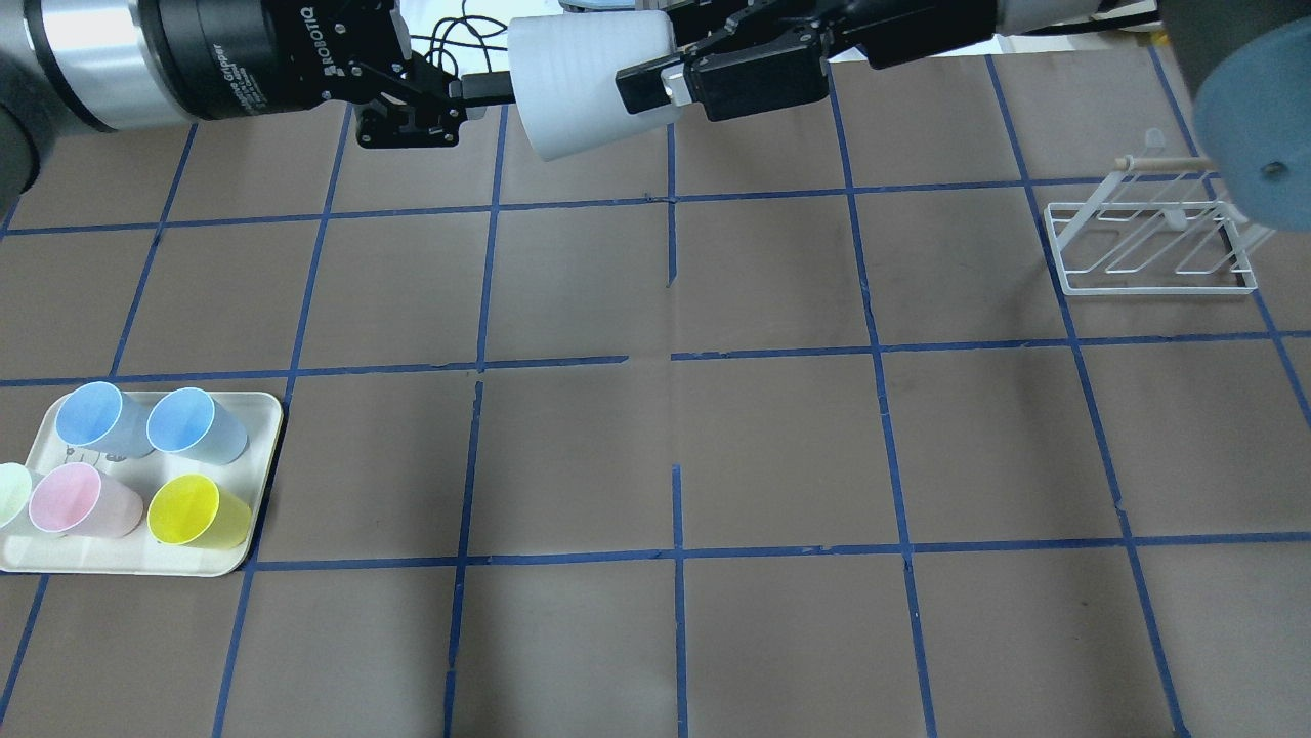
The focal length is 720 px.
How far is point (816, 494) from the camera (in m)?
0.80
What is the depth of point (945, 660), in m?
0.72
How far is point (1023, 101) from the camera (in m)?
1.02
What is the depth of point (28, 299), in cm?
98.4
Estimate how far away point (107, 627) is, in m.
0.79
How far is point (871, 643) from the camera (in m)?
0.74
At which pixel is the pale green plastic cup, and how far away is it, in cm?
(15, 483), 80.0 cm
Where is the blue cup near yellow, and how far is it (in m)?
(184, 419), 0.841 m
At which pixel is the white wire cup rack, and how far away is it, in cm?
(1145, 238), 89.8 cm
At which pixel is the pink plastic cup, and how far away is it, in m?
(70, 497), 0.805 m
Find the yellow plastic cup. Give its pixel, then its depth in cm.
(187, 509), 80.4 cm
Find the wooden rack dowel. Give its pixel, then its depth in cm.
(1119, 163), 76.0 cm
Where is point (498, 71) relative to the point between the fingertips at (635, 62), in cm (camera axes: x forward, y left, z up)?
-3.1, 6.9, -1.8
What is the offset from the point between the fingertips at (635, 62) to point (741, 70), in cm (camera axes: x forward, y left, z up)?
-7.2, -5.0, -3.4
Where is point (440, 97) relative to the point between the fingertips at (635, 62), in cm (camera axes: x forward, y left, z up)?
1.2, 11.1, -1.5
